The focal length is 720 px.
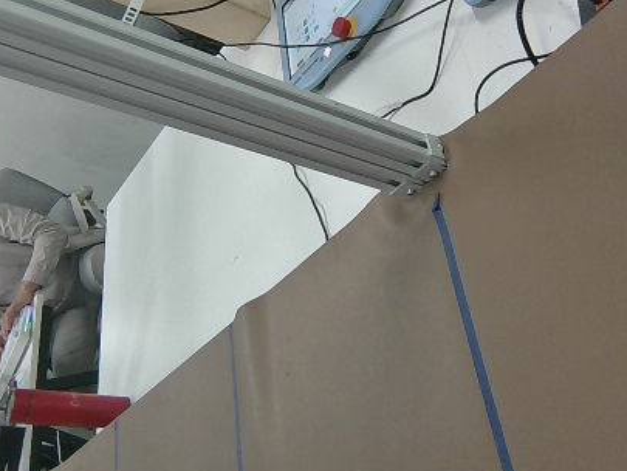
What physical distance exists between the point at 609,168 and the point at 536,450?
8.34 inches

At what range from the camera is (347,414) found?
0.716 meters

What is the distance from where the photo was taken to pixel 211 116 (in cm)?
55.7

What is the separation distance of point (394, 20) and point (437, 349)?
51.6cm

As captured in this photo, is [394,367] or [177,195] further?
[177,195]

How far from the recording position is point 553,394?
52.2 centimetres

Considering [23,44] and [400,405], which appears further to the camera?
[400,405]

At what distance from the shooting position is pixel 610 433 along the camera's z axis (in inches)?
18.83

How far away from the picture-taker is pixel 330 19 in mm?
1051

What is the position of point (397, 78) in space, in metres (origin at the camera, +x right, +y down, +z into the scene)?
(0.110, -0.207, 0.932)

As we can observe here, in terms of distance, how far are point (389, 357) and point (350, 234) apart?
15.0cm

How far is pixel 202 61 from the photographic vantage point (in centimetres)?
53.0

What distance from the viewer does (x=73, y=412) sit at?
54.88 inches

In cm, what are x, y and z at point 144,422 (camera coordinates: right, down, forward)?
(-26.0, 28.7, 113.1)

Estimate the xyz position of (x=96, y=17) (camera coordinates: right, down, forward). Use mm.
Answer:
(-149, -150, 490)

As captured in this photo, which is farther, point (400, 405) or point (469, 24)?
point (469, 24)

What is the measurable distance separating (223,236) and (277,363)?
47.2 cm

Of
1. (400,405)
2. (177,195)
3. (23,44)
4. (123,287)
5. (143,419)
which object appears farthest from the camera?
(123,287)

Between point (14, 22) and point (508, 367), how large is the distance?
431 millimetres

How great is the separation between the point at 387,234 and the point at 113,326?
1.092m

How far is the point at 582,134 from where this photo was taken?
0.539 meters

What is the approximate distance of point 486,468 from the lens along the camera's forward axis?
56.0 centimetres

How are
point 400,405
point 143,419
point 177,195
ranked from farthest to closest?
1. point 177,195
2. point 143,419
3. point 400,405
